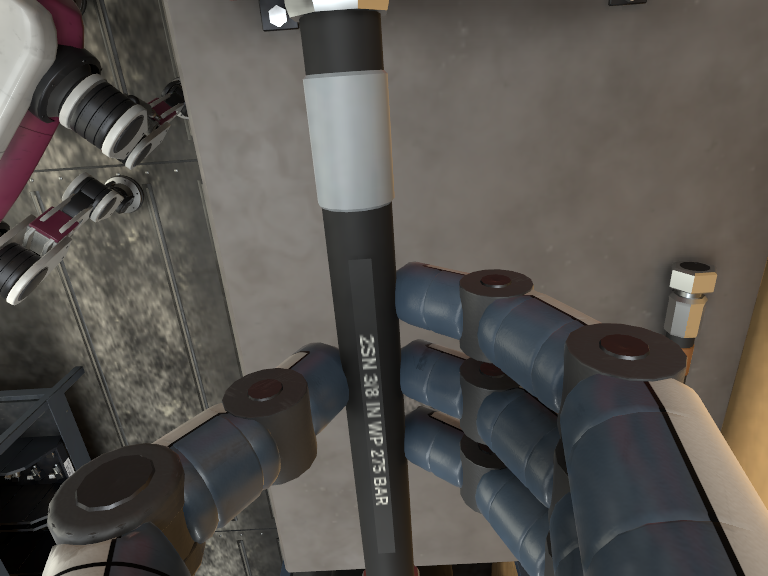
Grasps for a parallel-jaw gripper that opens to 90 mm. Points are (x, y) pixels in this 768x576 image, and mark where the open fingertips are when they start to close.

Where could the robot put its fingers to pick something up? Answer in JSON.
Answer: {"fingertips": [[680, 295], [689, 248]]}

